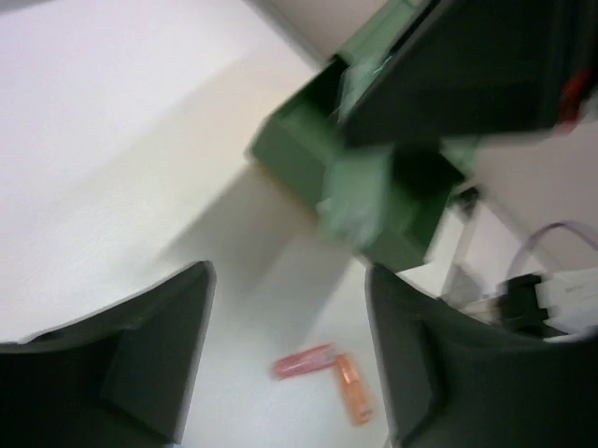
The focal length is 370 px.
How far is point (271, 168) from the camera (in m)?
0.33
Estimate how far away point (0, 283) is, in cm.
33.5
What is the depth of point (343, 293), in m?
0.51
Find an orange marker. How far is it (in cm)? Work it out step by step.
Position in the image: (358, 405)
Edges: (340, 356), (364, 422)
Size in pixels = √((364 - 340)² + (422 - 356)²) = 70 px
Real size ≈ 8.2 cm
Distance from the camera = focal length · real size / size in pixels = 370 · 8.2 / 70 = 43.3 cm
